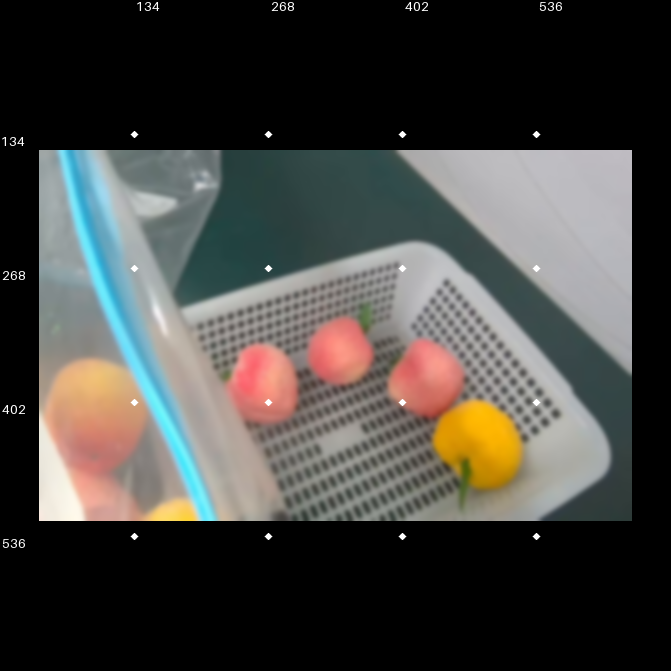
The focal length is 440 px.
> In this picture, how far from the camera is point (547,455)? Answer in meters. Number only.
0.451
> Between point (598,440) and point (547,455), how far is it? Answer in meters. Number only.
0.041
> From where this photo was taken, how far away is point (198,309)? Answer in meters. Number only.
0.408
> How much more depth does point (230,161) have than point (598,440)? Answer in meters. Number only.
0.288
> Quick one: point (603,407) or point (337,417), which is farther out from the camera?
point (603,407)
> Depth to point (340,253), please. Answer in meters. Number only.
0.649
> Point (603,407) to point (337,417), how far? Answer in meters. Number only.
0.326
